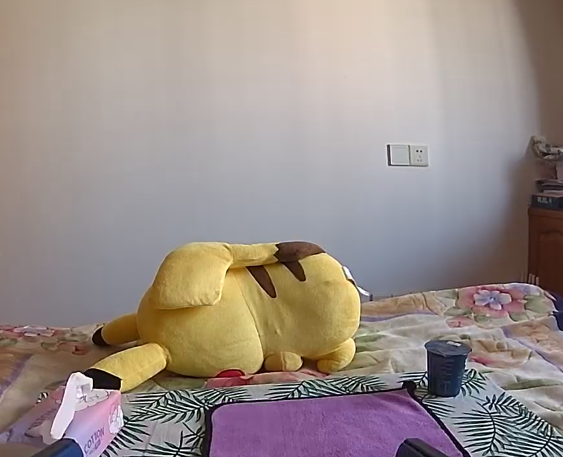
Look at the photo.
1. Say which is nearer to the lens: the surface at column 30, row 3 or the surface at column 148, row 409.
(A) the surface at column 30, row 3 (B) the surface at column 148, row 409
B
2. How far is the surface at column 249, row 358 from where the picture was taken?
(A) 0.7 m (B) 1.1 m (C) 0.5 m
A
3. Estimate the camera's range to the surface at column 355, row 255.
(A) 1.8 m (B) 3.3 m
A
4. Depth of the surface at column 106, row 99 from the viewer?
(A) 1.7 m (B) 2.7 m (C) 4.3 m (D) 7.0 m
A
